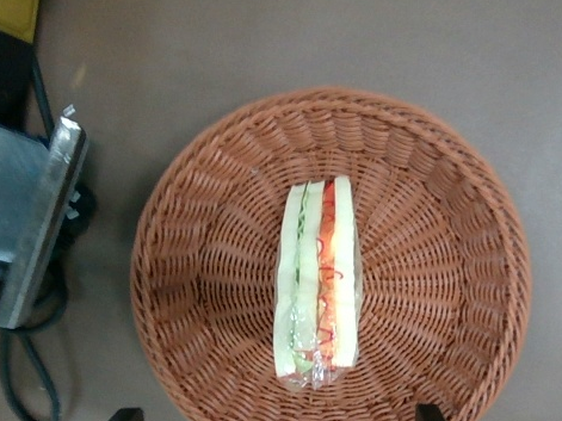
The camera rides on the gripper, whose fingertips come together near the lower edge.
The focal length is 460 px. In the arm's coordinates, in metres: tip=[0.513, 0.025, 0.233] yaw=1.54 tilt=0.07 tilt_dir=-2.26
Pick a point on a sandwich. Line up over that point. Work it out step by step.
Sandwich: at (319, 290)
Spot straight below the gripper: (329, 327)
Gap right in the image ≈ -0.008 m
Gap up in the image ≈ 0.019 m
Image right, in the arm's axes = (cos(yaw), sin(yaw)) = (cos(1.54), sin(1.54)) = (0.031, 1.000)
Image up, in the arm's axes = (-sin(yaw), cos(yaw)) = (-1.000, 0.031)
Move = gap right · image right + gap up · image up = -0.008 · (0.031, 1.000) + 0.019 · (-1.000, 0.031) = (-0.019, -0.007) m
Target = tip + move = (0.513, 0.025) + (-0.019, -0.007) = (0.494, 0.018) m
Length of the move = √((-0.019)² + (-0.007)²) = 0.02025 m
Already lined up (within 0.02 m)? 0.02025 ≥ 0.02, so no
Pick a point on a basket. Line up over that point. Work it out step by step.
Basket: at (195, 292)
Spot straight below the gripper: (329, 327)
Gap right in the image ≈ -0.121 m
Gap up in the image ≈ 0.001 m
Image right, in the arm's axes = (cos(yaw), sin(yaw)) = (cos(1.54), sin(1.54)) = (0.031, 1.000)
Image up, in the arm's axes = (-sin(yaw), cos(yaw)) = (-1.000, 0.031)
Move = gap right · image right + gap up · image up = -0.121 · (0.031, 1.000) + 0.001 · (-1.000, 0.031) = (-0.005, -0.121) m
Target = tip + move = (0.513, 0.025) + (-0.005, -0.121) = (0.508, -0.096) m
Length of the move = √((-0.005)² + (-0.121)²) = 0.121 m
Already lined up (within 0.02 m)? 0.121 ≥ 0.02, so no
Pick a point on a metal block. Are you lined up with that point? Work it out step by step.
Metal block: at (28, 227)
Spot straight below the gripper: (329, 327)
Gap right in the image ≈ -0.209 m
Gap up in the image ≈ 0.061 m
Image right, in the arm's axes = (cos(yaw), sin(yaw)) = (cos(1.54), sin(1.54)) = (0.031, 1.000)
Image up, in the arm's axes = (-sin(yaw), cos(yaw)) = (-1.000, 0.031)
Move = gap right · image right + gap up · image up = -0.209 · (0.031, 1.000) + 0.061 · (-1.000, 0.031) = (-0.067, -0.207) m
Target = tip + move = (0.513, 0.025) + (-0.067, -0.207) = (0.446, -0.182) m
Length of the move = √((-0.067)² + (-0.207)²) = 0.218 m
Lined up (within 0.02 m)? 0.218 ≥ 0.02, so no
